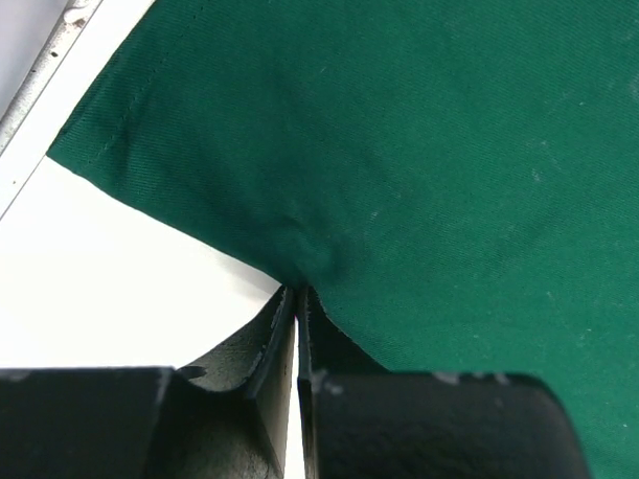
I'm checking: the point at (121, 324) further than 9 cm from the camera? Yes
Give a pixel on the cloth, and its distance along the optical axis in cm. (Use "not visible" if it's out of view.) (419, 146), 14.3 cm
